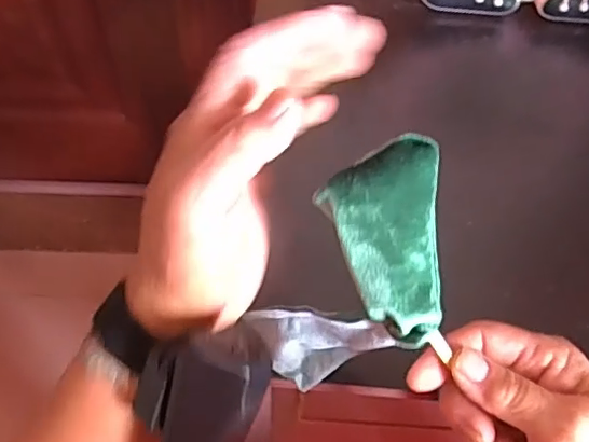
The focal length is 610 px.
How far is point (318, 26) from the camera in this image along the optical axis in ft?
0.80

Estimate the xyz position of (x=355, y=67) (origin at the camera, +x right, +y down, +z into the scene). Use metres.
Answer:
(0.028, -0.072, 0.282)

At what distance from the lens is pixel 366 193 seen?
0.24 meters

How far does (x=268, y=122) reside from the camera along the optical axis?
0.735 ft

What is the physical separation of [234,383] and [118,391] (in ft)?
0.20

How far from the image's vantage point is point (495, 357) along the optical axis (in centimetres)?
29.7

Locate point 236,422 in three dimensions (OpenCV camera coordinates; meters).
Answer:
(-0.021, 0.074, 0.224)

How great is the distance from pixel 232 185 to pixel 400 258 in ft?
0.25

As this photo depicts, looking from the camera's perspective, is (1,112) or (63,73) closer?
(63,73)

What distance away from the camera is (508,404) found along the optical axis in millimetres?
278

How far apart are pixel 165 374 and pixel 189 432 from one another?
0.03 metres

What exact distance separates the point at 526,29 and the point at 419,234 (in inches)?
15.65

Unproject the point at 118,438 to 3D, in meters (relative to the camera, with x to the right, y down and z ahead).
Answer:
(-0.074, 0.091, 0.254)

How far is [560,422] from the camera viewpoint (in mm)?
265

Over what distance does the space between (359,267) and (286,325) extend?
0.10 meters

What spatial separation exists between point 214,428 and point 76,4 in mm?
887

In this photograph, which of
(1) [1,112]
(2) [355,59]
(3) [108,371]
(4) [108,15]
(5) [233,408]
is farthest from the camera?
(1) [1,112]

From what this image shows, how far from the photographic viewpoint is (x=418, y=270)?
25.6 centimetres

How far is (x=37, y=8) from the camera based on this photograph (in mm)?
964

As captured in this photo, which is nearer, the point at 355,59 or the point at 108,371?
the point at 108,371

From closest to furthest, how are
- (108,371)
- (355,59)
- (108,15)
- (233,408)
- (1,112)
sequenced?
(233,408) → (108,371) → (355,59) → (108,15) → (1,112)

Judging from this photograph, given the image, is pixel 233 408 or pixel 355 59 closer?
pixel 233 408

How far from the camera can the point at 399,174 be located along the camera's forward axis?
0.24 m
